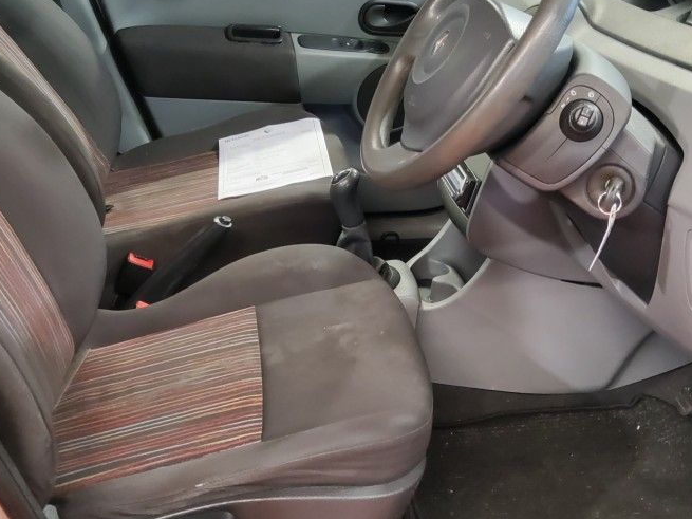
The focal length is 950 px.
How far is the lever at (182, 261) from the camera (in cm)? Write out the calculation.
Edges: (127, 308), (231, 218)
True size ≈ 21.8 cm
Size in the image = √((231 - 127)² + (308 - 218)²) = 138 px
Depth = focal length × true size / size in the image = 950 × 21.8 / 138 = 150.1 cm
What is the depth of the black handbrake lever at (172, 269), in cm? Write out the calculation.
Edges: (115, 280), (232, 230)
True size ≈ 20.6 cm
Size in the image = √((232 - 115)² + (280 - 230)²) = 127 px
Depth = focal length × true size / size in the image = 950 × 20.6 / 127 = 154.1 cm
